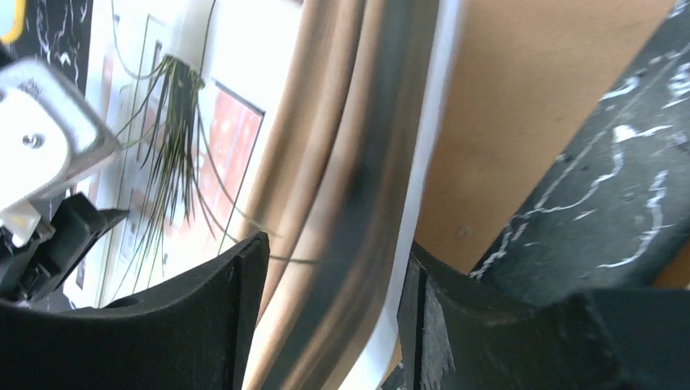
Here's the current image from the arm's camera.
Prompt: distance from camera to the spot at (546, 184)? A rough figure will do.
Response: 14 centimetres

Prompt: distance from camera to the spot at (593, 223)? A rough figure will do.
Response: 13 centimetres

Prompt: distance from camera to the spot at (529, 123)? A rough figure will do.
Response: 14 centimetres

